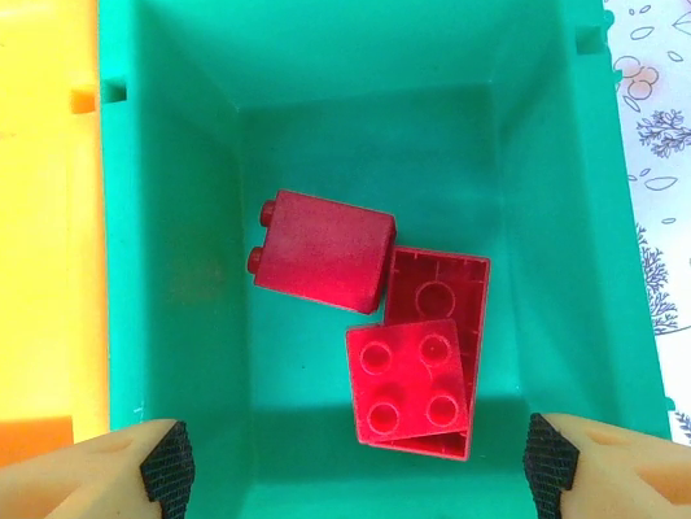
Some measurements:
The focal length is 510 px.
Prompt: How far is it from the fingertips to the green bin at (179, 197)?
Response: approx 8.6 centimetres

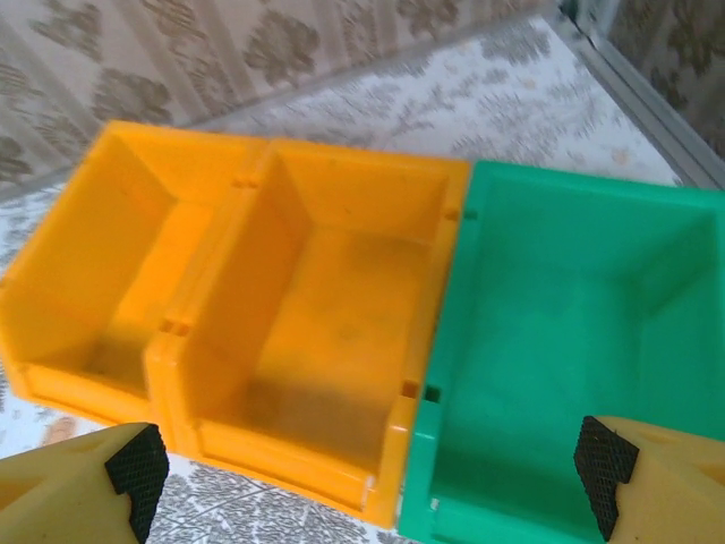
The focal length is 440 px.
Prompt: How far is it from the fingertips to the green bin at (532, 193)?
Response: approx 17.9 centimetres

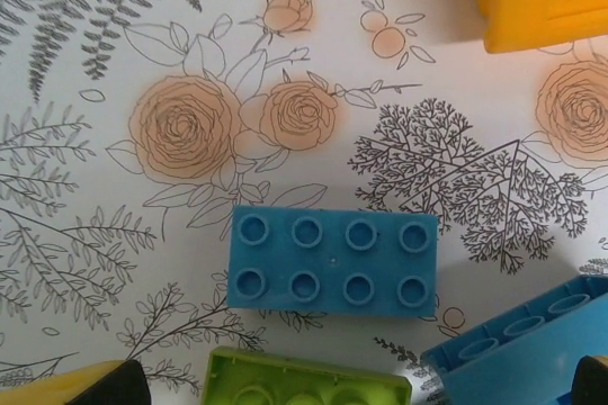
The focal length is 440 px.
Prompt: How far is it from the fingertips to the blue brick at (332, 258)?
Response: approx 4.5 centimetres

